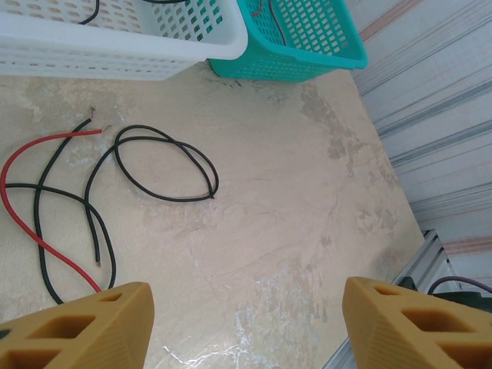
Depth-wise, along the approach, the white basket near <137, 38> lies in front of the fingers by 15.7 cm.
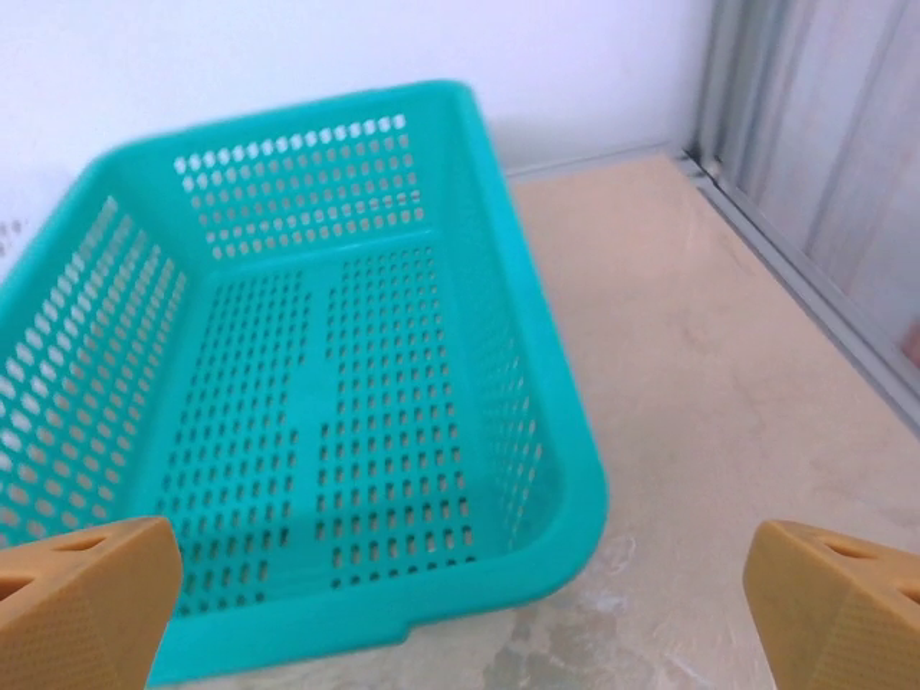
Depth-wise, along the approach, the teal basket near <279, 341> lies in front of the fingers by 26.9 cm.
